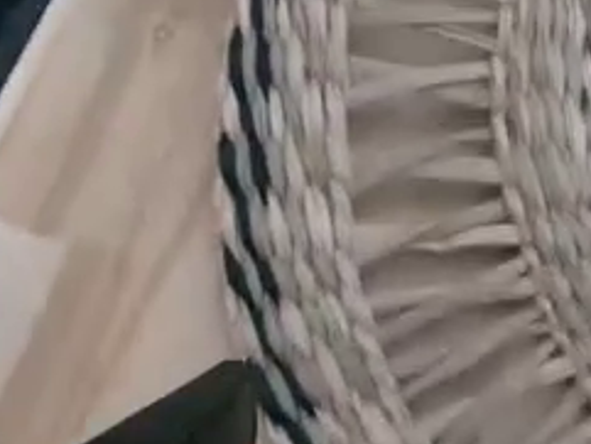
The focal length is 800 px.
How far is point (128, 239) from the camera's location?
0.595 ft

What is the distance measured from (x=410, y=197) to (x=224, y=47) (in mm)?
61

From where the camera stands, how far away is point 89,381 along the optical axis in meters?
0.171

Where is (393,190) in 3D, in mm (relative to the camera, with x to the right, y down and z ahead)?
(21, -7, 170)

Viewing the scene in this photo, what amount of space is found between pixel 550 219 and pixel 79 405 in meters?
0.106

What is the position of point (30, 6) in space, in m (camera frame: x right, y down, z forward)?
(-0.068, -0.056, 0.215)

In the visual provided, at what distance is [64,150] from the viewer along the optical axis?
7.50 inches

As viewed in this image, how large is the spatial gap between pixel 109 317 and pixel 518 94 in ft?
0.331

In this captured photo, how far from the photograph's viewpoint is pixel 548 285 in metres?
0.162

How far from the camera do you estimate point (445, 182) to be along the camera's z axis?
171mm

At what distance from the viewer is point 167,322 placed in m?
0.174

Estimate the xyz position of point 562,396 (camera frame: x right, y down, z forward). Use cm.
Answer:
(5.5, 3.6, 15.8)

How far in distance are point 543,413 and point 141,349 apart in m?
0.085

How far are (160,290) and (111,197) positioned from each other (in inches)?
1.00

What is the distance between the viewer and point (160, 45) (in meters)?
0.198

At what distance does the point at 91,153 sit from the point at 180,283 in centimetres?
3.9

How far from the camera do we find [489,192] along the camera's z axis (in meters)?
0.171

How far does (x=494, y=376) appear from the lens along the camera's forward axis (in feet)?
0.529
